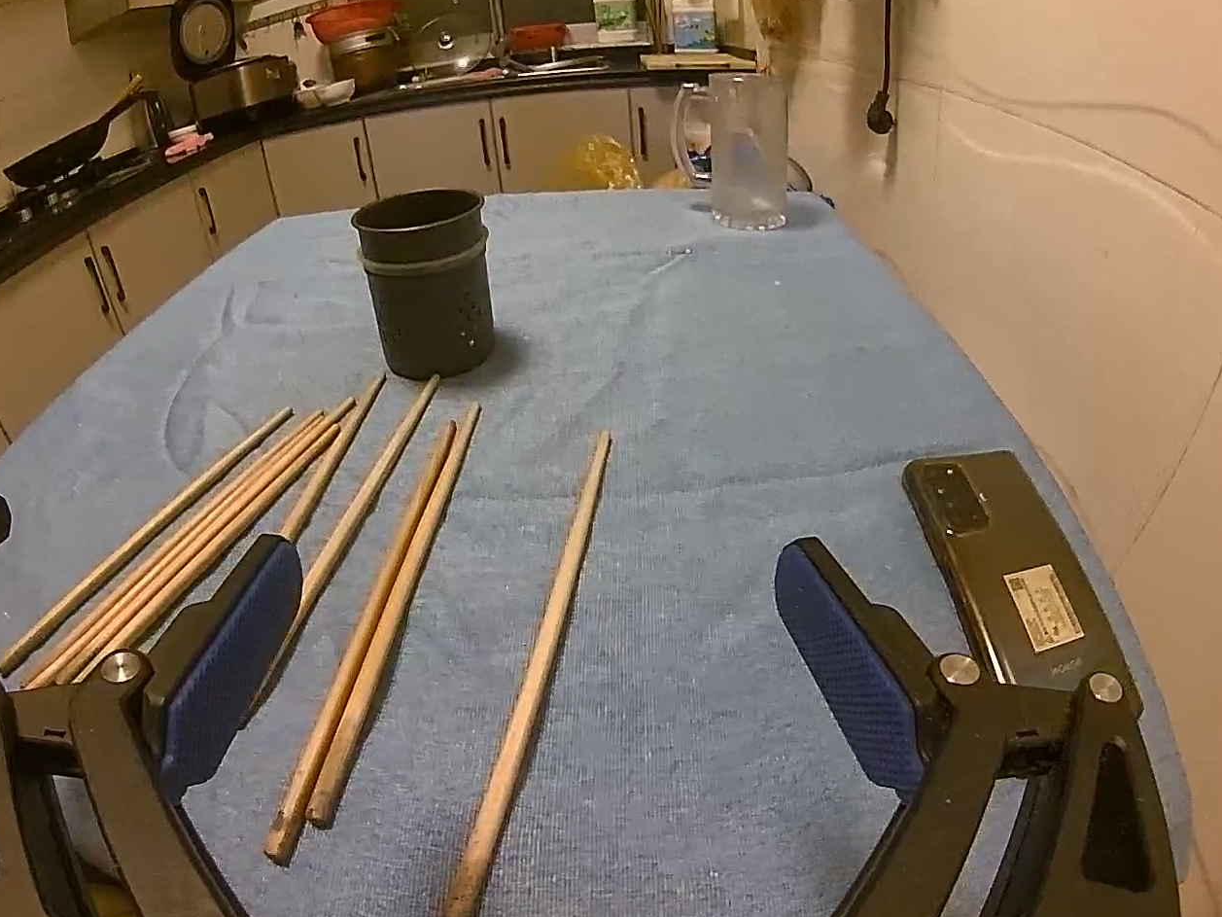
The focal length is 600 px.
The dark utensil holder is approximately 7 centimetres in width.
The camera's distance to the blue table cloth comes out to 34 centimetres.
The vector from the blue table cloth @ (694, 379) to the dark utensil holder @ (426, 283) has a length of 16 centimetres.
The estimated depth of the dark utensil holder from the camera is 33 centimetres.
